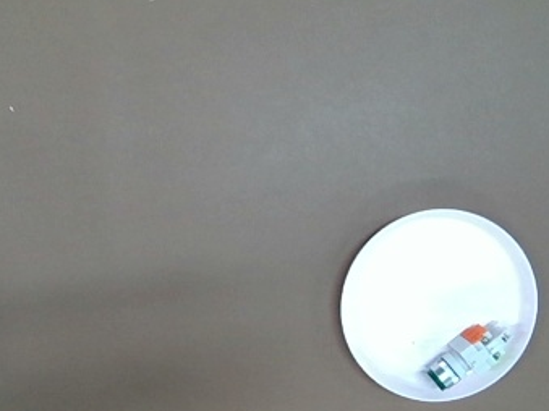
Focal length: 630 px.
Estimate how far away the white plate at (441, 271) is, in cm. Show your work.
Physical size ≈ 18.4 cm
Edge pixels: (342, 305), (536, 305)
Size in the image = 536 - 342 = 194 px
Depth = focal length * physical size / size in the image = 630 * 18.4 / 194 = 59.8 cm
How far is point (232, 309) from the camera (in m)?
0.61
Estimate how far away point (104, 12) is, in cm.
57.7
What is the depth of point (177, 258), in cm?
60.8
